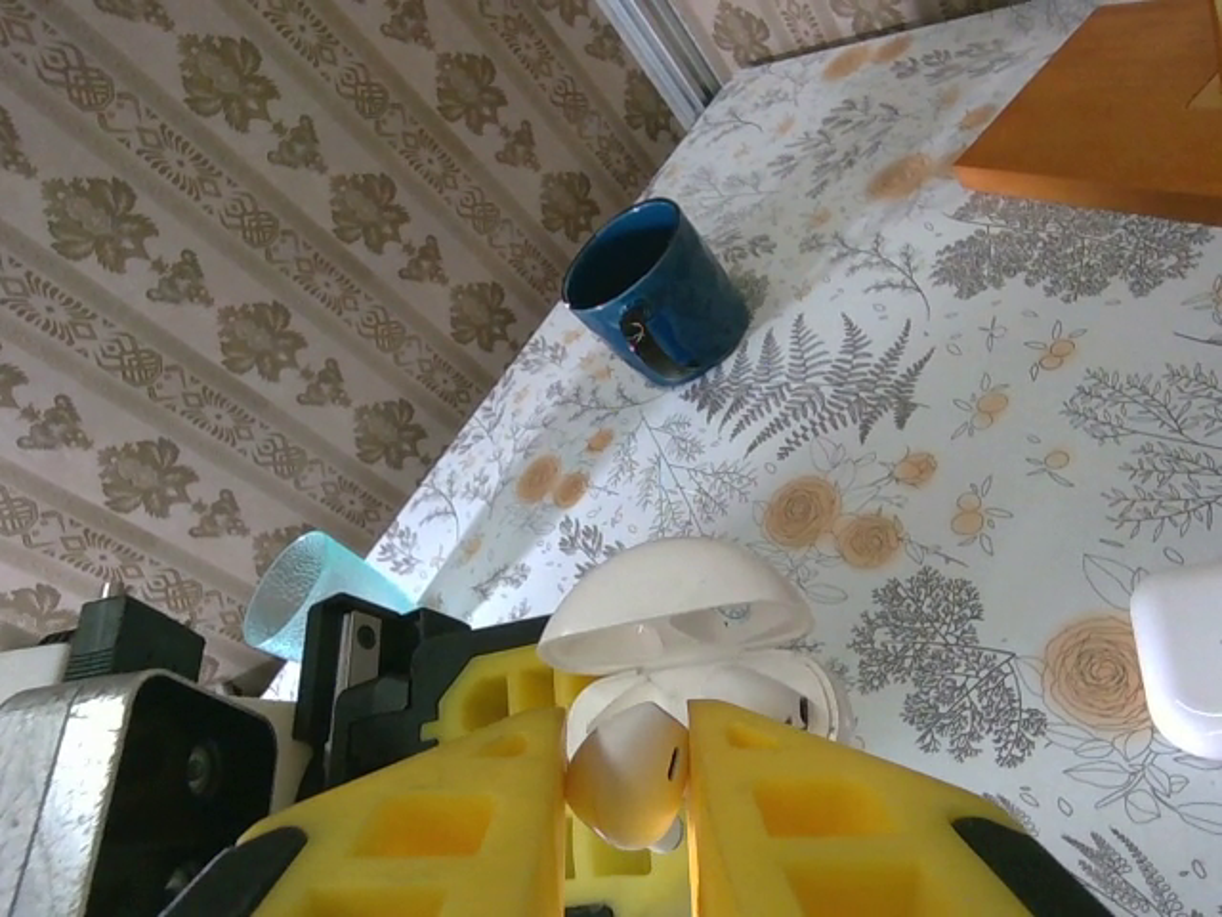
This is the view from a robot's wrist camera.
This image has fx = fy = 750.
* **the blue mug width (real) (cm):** 7.9
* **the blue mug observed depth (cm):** 41.5
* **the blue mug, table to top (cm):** 8.6
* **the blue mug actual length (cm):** 11.8
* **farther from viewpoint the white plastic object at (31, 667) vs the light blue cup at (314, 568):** light blue cup
